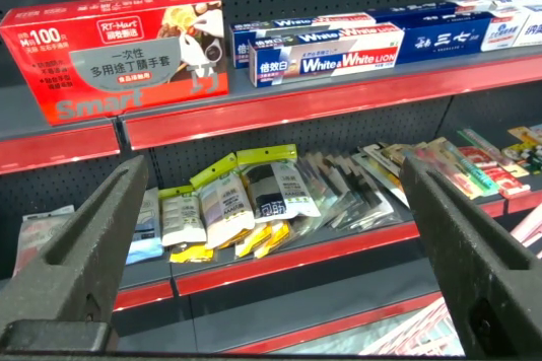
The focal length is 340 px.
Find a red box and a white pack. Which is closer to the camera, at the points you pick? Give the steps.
Red box: pixel (118, 55), depth ≈ 39.3 cm
White pack: pixel (43, 224), depth ≈ 79.8 cm
Compare the depths: 39.3 < 79.8
Answer: red box
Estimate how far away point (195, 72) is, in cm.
43.0
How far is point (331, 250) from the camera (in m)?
0.768
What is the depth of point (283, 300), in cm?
106.4
